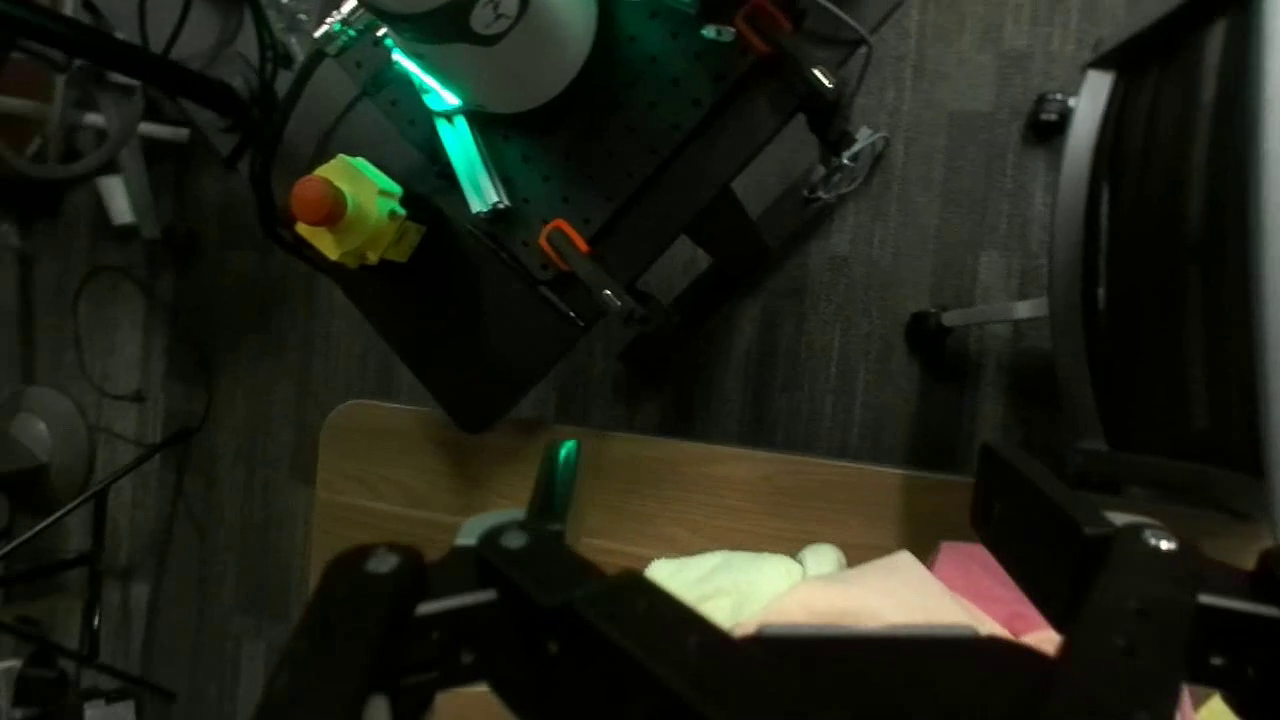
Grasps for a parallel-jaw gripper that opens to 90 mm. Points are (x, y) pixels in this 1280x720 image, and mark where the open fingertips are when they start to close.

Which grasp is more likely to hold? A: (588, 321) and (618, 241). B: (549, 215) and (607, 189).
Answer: A

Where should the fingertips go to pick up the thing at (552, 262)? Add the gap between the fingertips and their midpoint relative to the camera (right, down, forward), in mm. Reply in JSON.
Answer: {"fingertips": [[575, 293], [607, 234]], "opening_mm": 54, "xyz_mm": [-42, -81, 590]}

